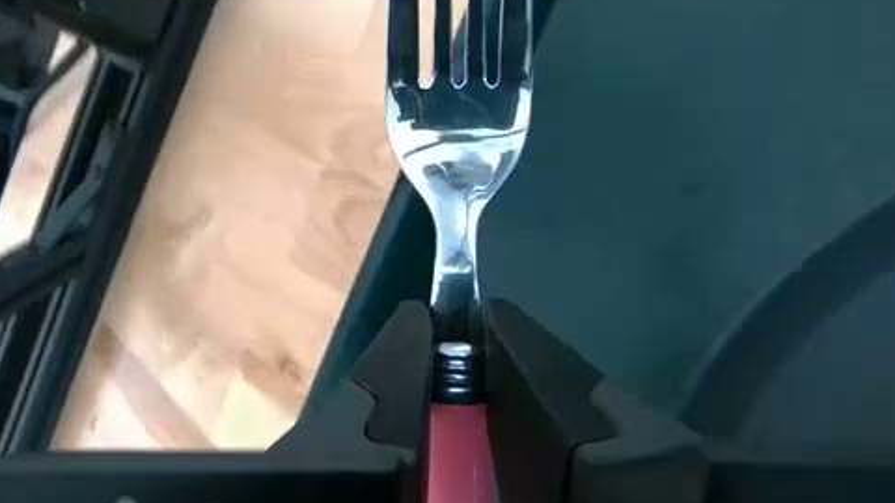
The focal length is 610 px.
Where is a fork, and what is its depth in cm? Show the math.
Location: (455, 118)
Edge pixels: (386, 115), (528, 115)
Size in the image = 528 - 386 = 142 px
Physical size ≈ 2.4 cm
Depth = focal length · physical size / size in the image = 610 · 2.4 / 142 = 10.3 cm
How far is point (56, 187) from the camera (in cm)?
35.7
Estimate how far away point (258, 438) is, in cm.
24.3
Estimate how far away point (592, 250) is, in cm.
18.0
